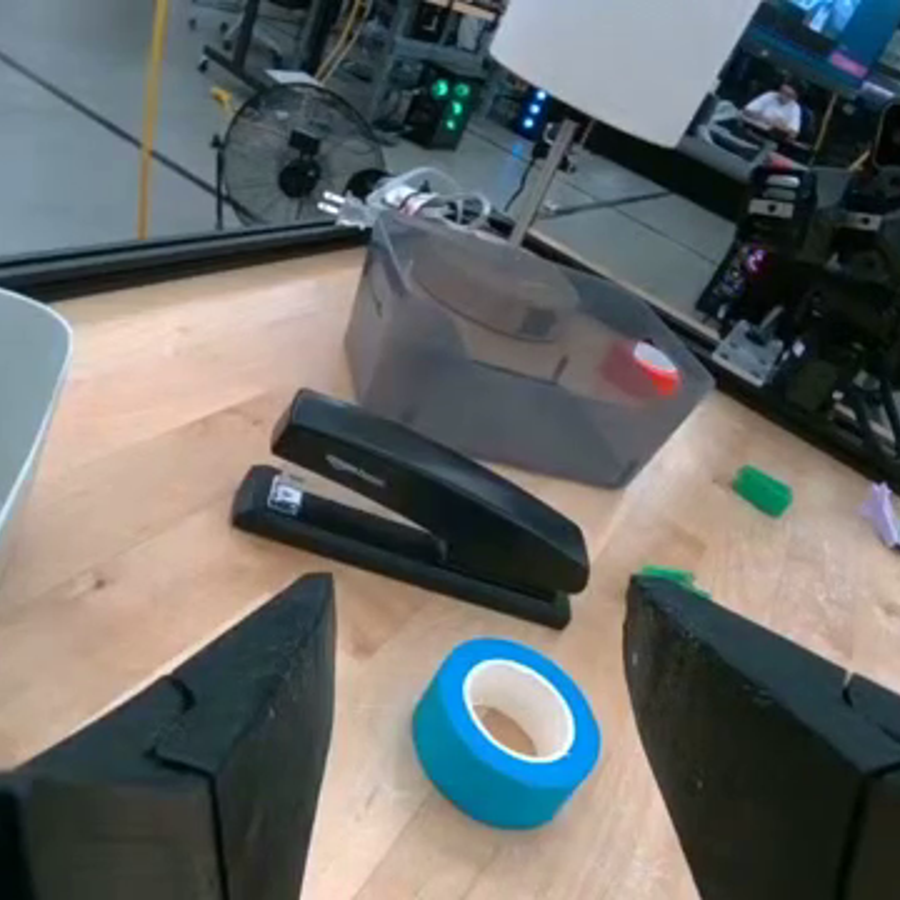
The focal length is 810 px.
Q: How far does the hand need to go straight ahead to be even with the blue tape roll? No need to be exact.
A: 11 centimeters.
Q: How far do you have to raise or lower the gripper, in its own frame, to point straight at the blue tape roll? No need to be exact.
A: 13 centimeters down.
Q: Quick one: lateral offset from the jaws to the black stapler located at x=496, y=553? No need to be exact.
A: 3 centimeters to the right.
Q: Where along the depth axis is the black stapler located at x=496, y=553, counting from the camera? No need to be exact.
A: 35 centimeters.
Q: Align with the blue tape roll: left or right?
A: Right.
